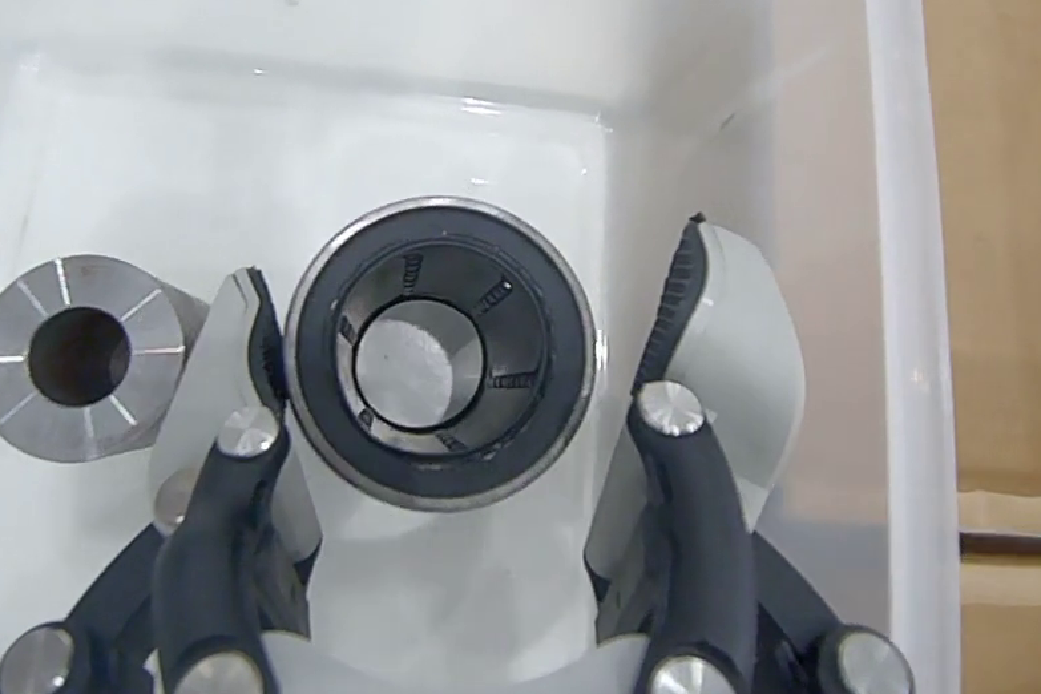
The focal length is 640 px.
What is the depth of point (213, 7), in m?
0.156
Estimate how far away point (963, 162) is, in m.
0.206
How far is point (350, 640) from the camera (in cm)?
15.8
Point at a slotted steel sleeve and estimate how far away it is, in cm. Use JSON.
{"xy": [71, 352], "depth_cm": 12.0}
